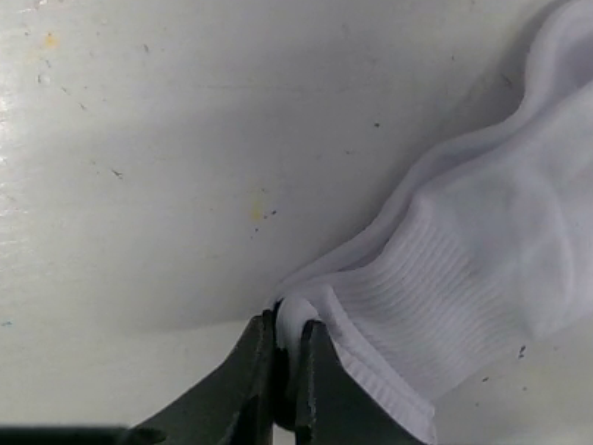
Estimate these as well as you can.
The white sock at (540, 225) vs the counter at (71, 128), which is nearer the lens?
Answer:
the counter
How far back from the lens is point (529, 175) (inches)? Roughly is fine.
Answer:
6 inches
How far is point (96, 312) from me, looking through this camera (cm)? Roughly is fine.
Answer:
14 centimeters
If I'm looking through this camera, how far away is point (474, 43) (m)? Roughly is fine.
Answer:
0.13 meters
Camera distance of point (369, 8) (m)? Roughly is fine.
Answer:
0.12 meters
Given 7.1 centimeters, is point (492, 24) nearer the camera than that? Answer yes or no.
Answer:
no
